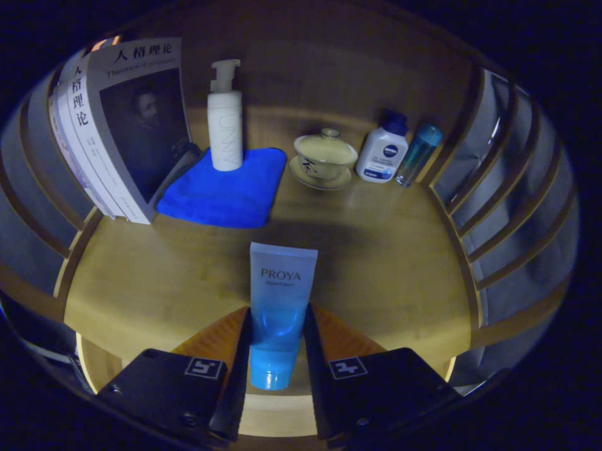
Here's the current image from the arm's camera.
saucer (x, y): (321, 184)
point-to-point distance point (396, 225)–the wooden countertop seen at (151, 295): 29.9cm.
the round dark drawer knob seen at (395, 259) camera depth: Round dark drawer knob not visible.
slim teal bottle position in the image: (419, 153)
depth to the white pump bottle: 19.4cm.
